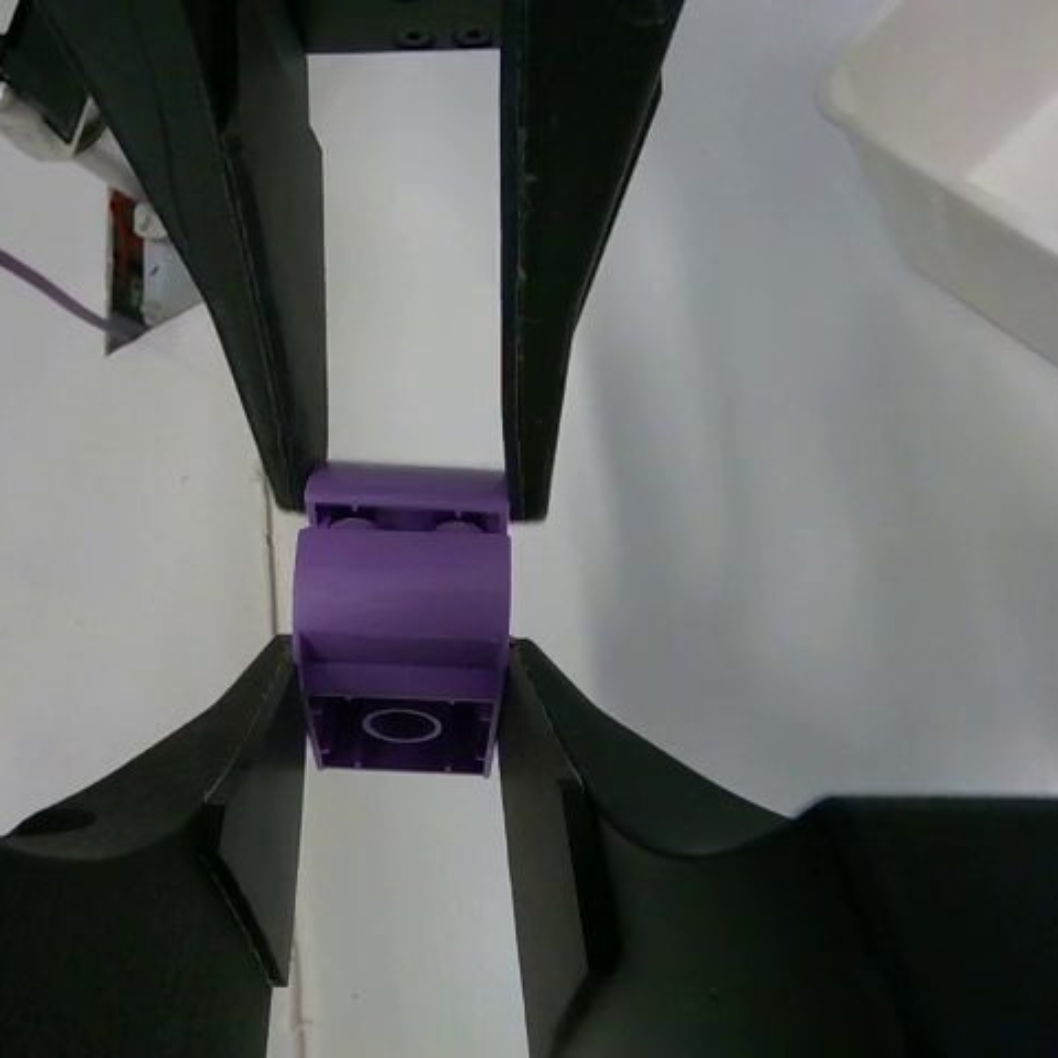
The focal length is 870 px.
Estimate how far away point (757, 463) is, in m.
0.323
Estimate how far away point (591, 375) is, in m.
0.369
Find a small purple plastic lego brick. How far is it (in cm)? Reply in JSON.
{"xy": [404, 545], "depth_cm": 12.9}
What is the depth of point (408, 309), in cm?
43.5
